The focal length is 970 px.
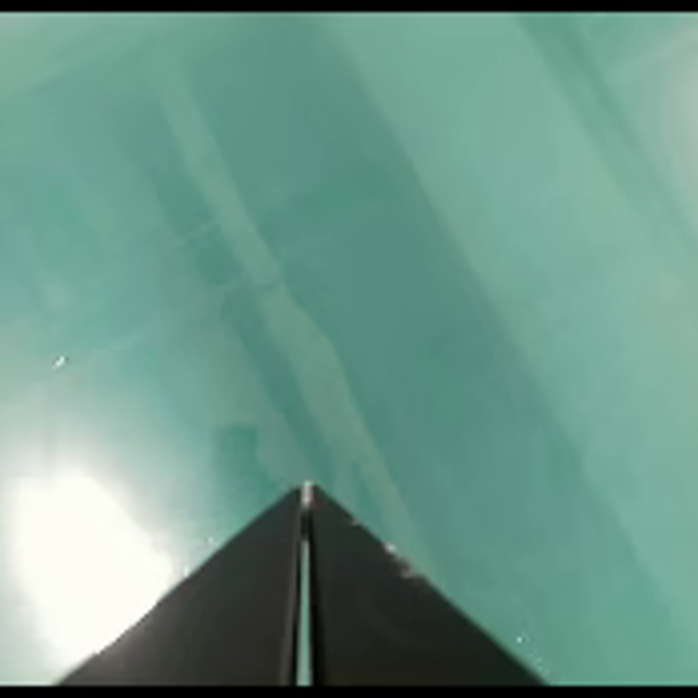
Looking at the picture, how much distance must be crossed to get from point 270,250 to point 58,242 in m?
0.107

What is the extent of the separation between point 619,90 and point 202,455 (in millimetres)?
289

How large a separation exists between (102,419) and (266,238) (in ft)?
0.400

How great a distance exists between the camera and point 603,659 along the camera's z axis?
468 mm

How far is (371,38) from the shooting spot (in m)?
0.513

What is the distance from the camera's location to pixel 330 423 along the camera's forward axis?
47.4 cm

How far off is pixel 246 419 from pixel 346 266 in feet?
0.302

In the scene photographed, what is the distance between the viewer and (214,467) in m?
0.469

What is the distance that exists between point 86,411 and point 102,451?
0.070ft

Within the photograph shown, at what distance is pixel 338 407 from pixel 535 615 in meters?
0.139

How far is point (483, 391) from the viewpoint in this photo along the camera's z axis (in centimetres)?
48.2

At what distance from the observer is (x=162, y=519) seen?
0.464m

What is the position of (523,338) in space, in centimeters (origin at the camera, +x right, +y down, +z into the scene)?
(8.8, -0.5, 48.7)

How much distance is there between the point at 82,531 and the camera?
0.462 metres

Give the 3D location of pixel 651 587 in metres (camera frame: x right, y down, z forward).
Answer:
(0.148, 0.117, 0.474)

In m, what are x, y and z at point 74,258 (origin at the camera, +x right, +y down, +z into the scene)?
(-0.138, -0.046, 0.482)

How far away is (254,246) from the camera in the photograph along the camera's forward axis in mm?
487

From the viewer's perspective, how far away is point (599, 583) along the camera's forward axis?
472 mm
